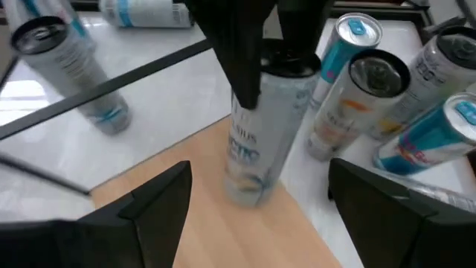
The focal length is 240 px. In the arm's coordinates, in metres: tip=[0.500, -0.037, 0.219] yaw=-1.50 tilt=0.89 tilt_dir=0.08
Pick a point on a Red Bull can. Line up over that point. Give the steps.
Red Bull can: pixel (439, 138)
Where the gripper would land: (247, 230)
Error right in the picture ≈ 0.182 m
Error up in the picture ≈ 0.072 m
Picture right, in the arm's axes = (cos(yaw), sin(yaw)) = (cos(-1.50), sin(-1.50)) = (0.071, -0.997)
Picture up, in the arm's axes = (-sin(yaw), cos(yaw)) = (0.997, 0.071)
Move = error right × picture right + error up × picture up = 0.182 × (0.071, -0.997) + 0.072 × (0.997, 0.071) = (0.085, -0.176) m
Goal = tip + move = (0.500, -0.037) + (0.085, -0.176) = (0.585, -0.213) m
Length of the move = √(0.085² + (-0.176)²) = 0.195 m
Lined up to begin with (within 0.02 m)? 0.195 ≥ 0.02, so no
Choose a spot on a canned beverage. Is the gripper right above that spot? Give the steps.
Canned beverage: pixel (369, 88)
Where the gripper would land: (247, 230)
Error right in the picture ≈ 0.102 m
Error up in the picture ≈ 0.098 m
Picture right, in the arm's axes = (cos(yaw), sin(yaw)) = (cos(-1.50), sin(-1.50)) = (0.071, -0.997)
Picture up, in the arm's axes = (-sin(yaw), cos(yaw)) = (0.997, 0.071)
Move = error right × picture right + error up × picture up = 0.102 × (0.071, -0.997) + 0.098 × (0.997, 0.071) = (0.105, -0.095) m
Goal = tip + move = (0.500, -0.037) + (0.105, -0.095) = (0.605, -0.132) m
Length of the move = √(0.105² + (-0.095)²) = 0.142 m
Lined up (within 0.02 m)? 0.142 ≥ 0.02, so no
